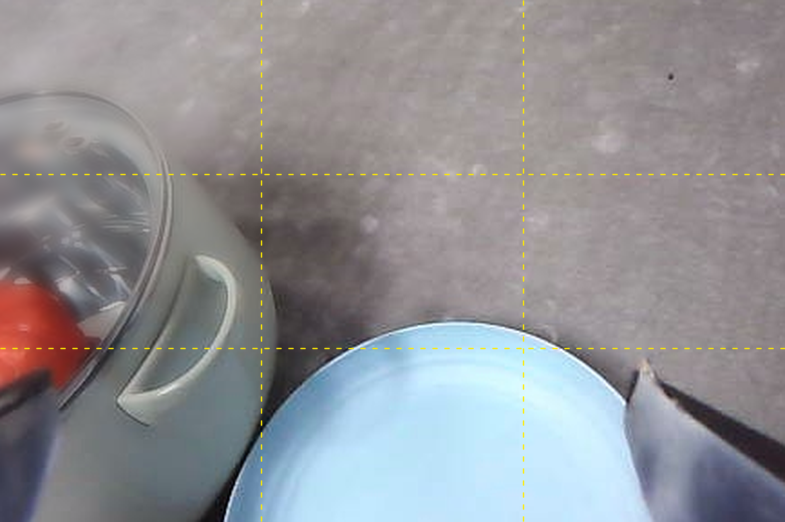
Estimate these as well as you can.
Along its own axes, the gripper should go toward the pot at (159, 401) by 7 centimetres to the left and 11 centimetres down.
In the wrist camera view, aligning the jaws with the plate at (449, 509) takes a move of 5 centimetres to the right and 18 centimetres down.
